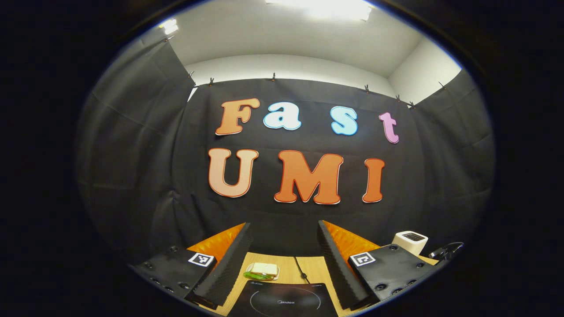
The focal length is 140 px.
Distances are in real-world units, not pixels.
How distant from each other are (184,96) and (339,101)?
3.925ft

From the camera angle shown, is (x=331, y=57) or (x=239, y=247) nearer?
(x=239, y=247)

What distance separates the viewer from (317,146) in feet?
2.45

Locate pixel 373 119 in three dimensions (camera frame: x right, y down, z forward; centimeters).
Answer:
(63.2, -30.4, 77.9)

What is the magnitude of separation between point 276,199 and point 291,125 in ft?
1.55

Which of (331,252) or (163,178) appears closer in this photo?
(331,252)

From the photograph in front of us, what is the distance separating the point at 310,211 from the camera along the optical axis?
26.23 inches

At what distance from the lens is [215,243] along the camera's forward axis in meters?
0.09

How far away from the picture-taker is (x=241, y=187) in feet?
2.29

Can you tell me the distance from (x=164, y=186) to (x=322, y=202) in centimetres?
90.2

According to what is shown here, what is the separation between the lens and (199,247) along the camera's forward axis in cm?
7.5

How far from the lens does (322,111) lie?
822mm

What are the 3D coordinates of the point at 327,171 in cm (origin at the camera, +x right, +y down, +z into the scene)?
(23.6, 7.3, 69.8)

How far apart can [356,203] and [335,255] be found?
711mm

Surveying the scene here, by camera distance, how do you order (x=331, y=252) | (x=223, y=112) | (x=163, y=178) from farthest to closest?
(x=223, y=112) → (x=163, y=178) → (x=331, y=252)

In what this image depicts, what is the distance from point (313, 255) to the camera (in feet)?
2.02

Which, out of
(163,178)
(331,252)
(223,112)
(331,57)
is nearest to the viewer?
(331,252)

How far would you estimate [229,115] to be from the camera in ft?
2.77

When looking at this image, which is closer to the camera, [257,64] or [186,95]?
[186,95]

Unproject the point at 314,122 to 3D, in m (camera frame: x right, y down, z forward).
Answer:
(0.196, -0.244, 0.799)

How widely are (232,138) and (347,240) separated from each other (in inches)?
31.88

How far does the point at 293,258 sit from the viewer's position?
1.817 ft

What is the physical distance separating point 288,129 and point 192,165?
642 mm
